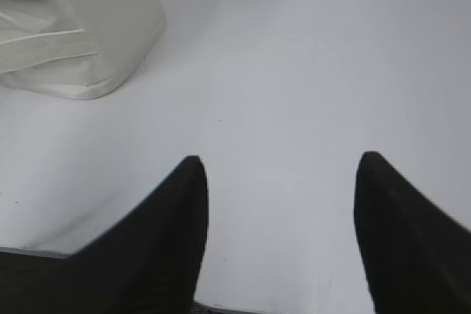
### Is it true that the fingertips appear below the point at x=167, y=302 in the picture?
No.

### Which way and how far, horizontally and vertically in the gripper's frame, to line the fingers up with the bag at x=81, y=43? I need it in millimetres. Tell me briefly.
Go 156 mm to the left and 33 mm down.

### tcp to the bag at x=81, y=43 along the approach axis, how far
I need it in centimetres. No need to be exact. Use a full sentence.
The approach depth from the fingertips to the bag at x=81, y=43 is about 24 cm.

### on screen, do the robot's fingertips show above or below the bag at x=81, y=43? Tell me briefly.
In the camera image, the robot's fingertips are below the bag at x=81, y=43.

